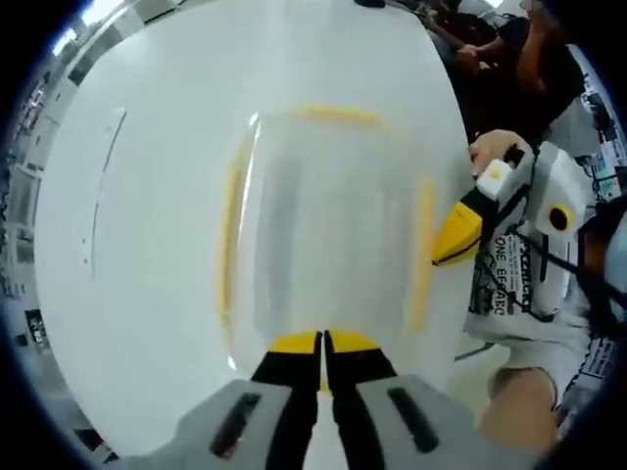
### Estimate the distance from the camera to pixel (453, 126). (Unit: centimetres)
23.0 cm

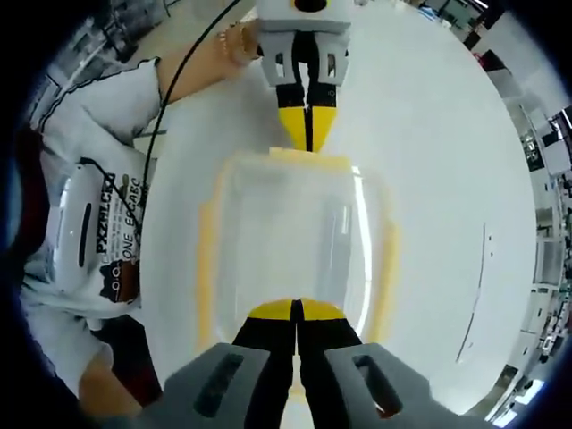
### Estimate the distance from the camera to pixel (228, 173). (Unit: centimetres)
21.7 cm

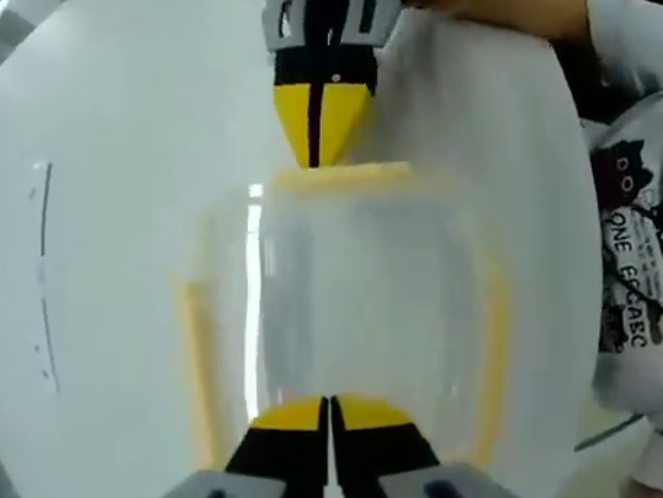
### Estimate the distance from the camera to pixel (174, 393). (Unit: centimetres)
21.6 cm

